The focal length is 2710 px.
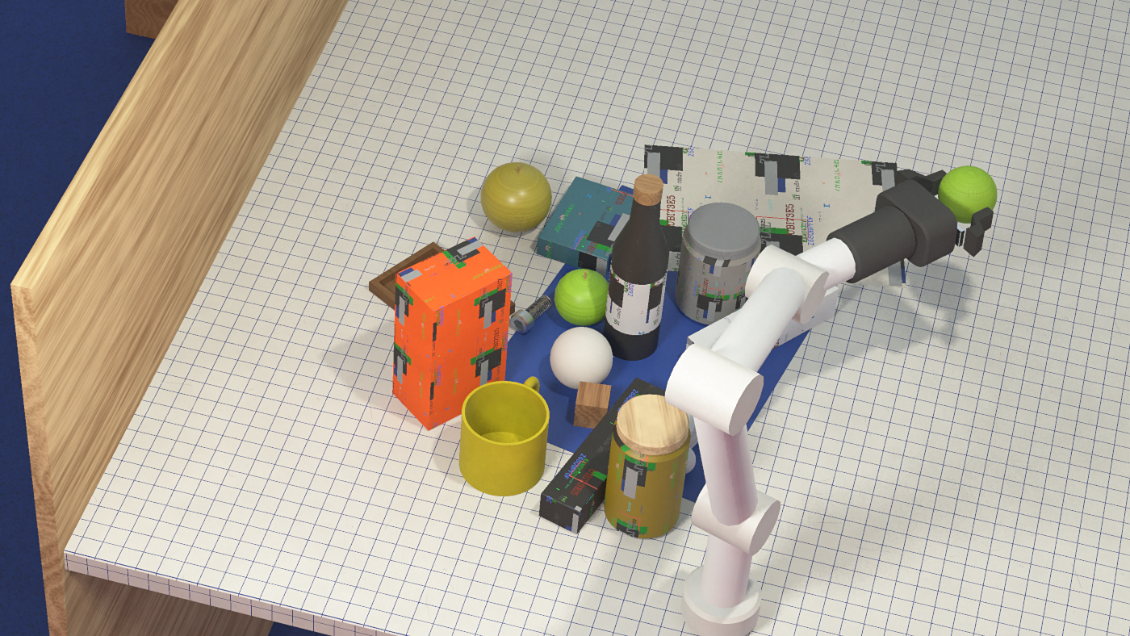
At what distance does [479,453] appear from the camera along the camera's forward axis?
2.735 m

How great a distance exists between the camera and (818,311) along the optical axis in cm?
295.9

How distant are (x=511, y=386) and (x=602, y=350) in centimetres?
12.2

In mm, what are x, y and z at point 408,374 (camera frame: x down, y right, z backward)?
(59, -162, -2810)

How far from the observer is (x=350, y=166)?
311.0cm

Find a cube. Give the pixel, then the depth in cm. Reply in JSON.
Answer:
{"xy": [591, 403], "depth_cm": 282.4}

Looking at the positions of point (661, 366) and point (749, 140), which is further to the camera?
point (749, 140)

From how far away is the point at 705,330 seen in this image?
2898 mm

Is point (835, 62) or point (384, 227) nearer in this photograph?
point (384, 227)

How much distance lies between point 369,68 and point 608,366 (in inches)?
23.12

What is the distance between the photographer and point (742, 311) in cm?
252.7

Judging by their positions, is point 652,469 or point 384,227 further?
point 384,227

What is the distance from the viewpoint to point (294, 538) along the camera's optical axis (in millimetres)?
2713

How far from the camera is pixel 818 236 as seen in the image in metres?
3.077

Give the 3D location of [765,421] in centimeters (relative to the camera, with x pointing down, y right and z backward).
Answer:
(11.0, 21.3, -286.9)

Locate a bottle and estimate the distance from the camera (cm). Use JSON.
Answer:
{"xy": [638, 276], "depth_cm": 283.0}

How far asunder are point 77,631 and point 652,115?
92.7 cm

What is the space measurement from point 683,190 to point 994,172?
374 mm

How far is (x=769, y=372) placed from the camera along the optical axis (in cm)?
292.1
